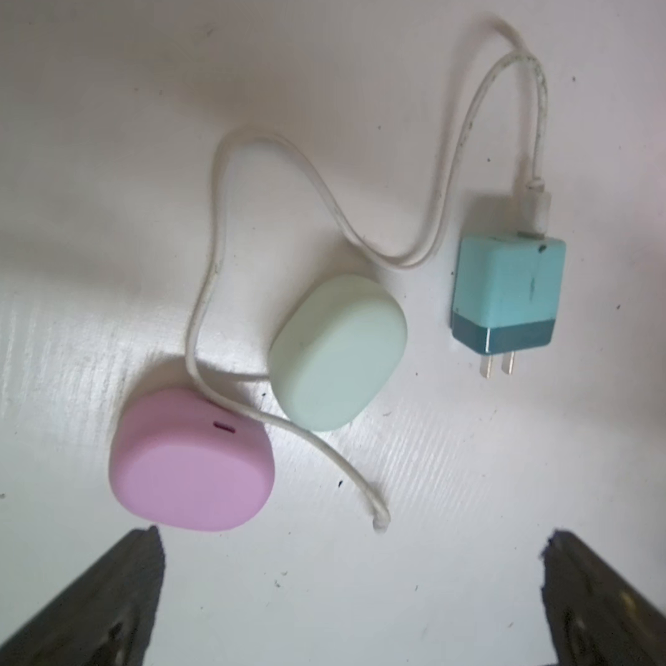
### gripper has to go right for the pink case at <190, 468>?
nope

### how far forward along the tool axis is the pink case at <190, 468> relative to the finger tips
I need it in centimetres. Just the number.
4

